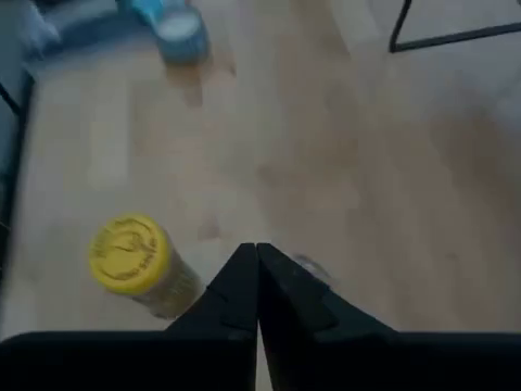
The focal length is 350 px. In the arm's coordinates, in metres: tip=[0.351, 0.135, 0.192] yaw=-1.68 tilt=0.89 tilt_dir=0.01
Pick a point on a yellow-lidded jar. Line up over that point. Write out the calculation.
Yellow-lidded jar: pixel (140, 269)
Where the gripper would land: (271, 343)
Gap right in the image ≈ -0.070 m
Gap up in the image ≈ 0.026 m
Image right, in the arm's axes = (cos(yaw), sin(yaw)) = (cos(-1.68), sin(-1.68)) = (-0.109, -0.994)
Image up, in the arm's axes = (-sin(yaw), cos(yaw)) = (0.994, -0.109)
Move = gap right × image right + gap up × image up = -0.070 × (-0.109, -0.994) + 0.026 × (0.994, -0.109) = (0.033, 0.067) m
Goal = tip + move = (0.351, 0.135) + (0.033, 0.067) = (0.384, 0.202) m
Length of the move = √(0.033² + 0.067²) = 0.075 m
Lined up to begin with (within 0.02 m)? 0.075 ≥ 0.02, so no
